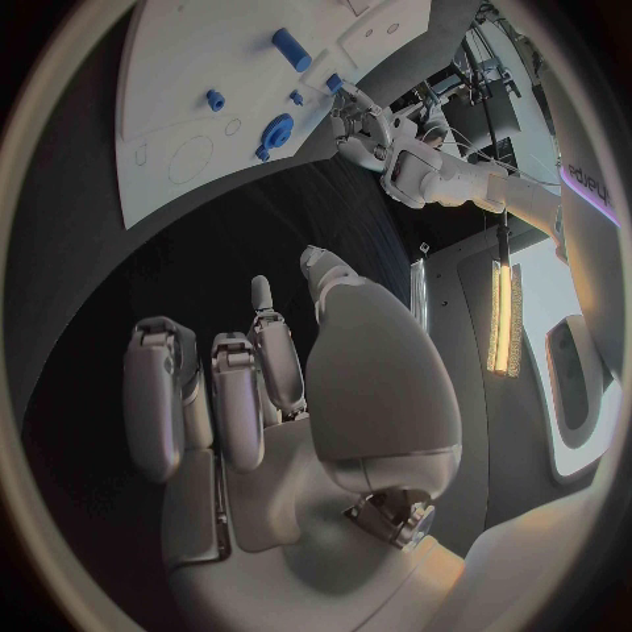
depth of pixel (299, 120)
Report lengths in cm. Number only.
25.6
Is pixel (291, 117) farther from the camera than pixel (273, 153), or is it the other way around?
pixel (273, 153)
Need to know if pixel (232, 137) is further from the camera than pixel (253, 158).
No.
how far between pixel (253, 158) and pixel (198, 169)
Report lengths in cm. Number only.
12.2
which is deeper pixel (440, 285) or pixel (198, 169)
pixel (440, 285)
What's the straight distance from pixel (273, 153) over to pixel (291, 117)? Report lengths in cm. Number only.
10.7
